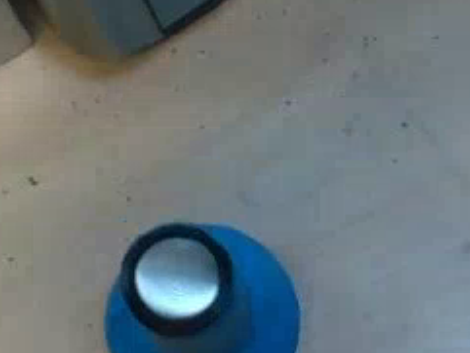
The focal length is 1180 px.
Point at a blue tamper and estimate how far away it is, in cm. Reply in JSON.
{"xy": [201, 326], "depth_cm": 24.9}
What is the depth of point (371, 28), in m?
0.34
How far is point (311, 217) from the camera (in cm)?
32.4
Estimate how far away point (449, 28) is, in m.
0.34
